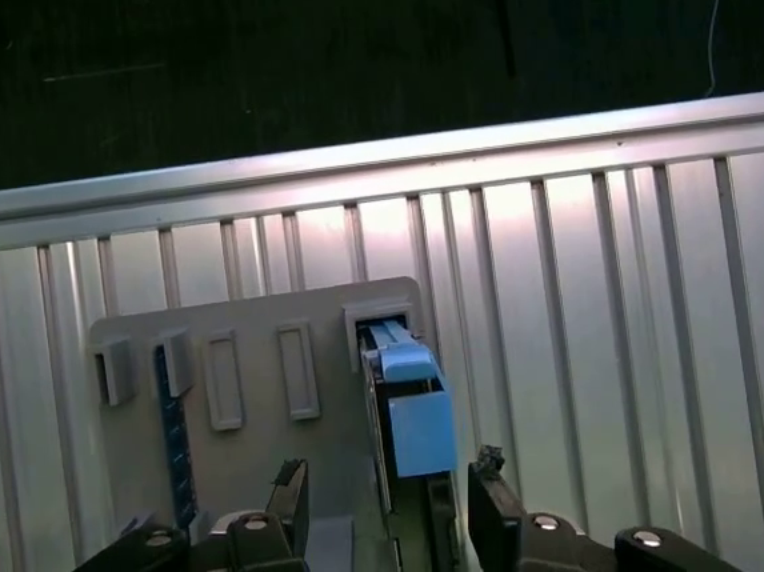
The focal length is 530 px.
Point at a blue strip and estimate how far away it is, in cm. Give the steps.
Position in the image: (179, 464)
Endpoints: (163, 346), (187, 527)
Size in the image = √((187 - 163)² + (527 - 346)²) = 183 px
True size ≈ 10.7 cm
Depth = focal length · true size / size in the image = 530 · 10.7 / 183 = 31.0 cm
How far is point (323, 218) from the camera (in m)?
0.334
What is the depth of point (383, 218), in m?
0.334
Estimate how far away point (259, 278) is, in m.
0.333
